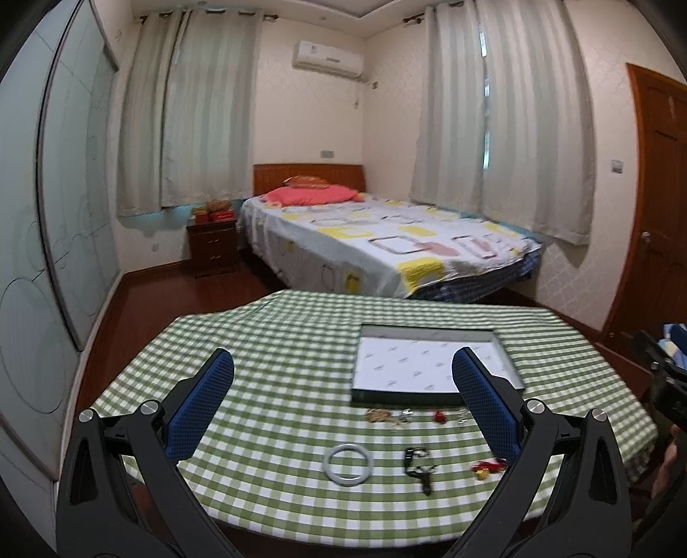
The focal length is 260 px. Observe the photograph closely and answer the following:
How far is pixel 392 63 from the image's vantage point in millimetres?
2281

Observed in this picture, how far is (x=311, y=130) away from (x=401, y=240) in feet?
7.171

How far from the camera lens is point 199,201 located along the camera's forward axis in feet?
6.962

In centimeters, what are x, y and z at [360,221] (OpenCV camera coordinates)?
(10.3, -32.6, 154.4)

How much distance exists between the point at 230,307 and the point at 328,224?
89.2cm

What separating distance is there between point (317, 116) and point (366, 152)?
0.765 meters

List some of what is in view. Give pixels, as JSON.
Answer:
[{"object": "pale jade-like bangle", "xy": [348, 464]}]

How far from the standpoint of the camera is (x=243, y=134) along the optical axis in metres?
2.141

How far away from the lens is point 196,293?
6.116 feet

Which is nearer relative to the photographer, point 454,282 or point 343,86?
point 454,282

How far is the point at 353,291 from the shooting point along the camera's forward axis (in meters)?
1.049

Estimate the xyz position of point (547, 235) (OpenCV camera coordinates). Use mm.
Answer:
(1481, -298, 1491)

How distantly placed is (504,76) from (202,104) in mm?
2611

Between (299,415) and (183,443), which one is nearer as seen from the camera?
(183,443)

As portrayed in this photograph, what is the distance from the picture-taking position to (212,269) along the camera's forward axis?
7.147 ft

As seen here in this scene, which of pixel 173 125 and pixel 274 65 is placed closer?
pixel 173 125

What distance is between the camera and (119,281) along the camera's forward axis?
1746mm

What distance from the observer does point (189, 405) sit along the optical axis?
70 millimetres
